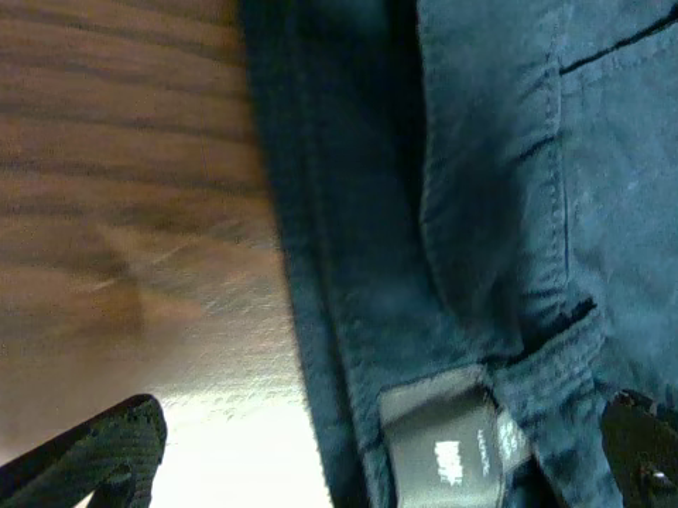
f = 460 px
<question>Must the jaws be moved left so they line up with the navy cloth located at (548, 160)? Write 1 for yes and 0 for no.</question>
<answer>0</answer>
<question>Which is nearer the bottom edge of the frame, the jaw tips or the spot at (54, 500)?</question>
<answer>the spot at (54, 500)</answer>
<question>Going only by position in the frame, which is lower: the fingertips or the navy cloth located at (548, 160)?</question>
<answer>the fingertips</answer>
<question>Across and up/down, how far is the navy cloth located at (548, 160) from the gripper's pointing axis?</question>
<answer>5.4 cm right and 3.4 cm up</answer>
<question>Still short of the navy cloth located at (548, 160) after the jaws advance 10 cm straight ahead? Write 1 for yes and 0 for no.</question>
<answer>0</answer>
